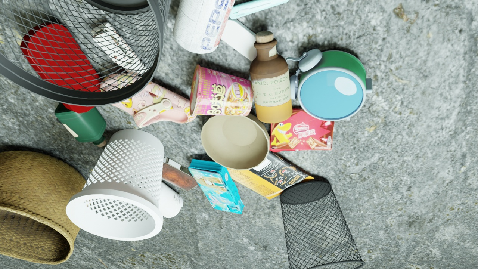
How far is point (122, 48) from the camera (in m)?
0.60
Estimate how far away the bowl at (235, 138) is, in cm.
75.3
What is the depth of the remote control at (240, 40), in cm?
61.3
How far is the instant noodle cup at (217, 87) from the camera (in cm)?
65.7
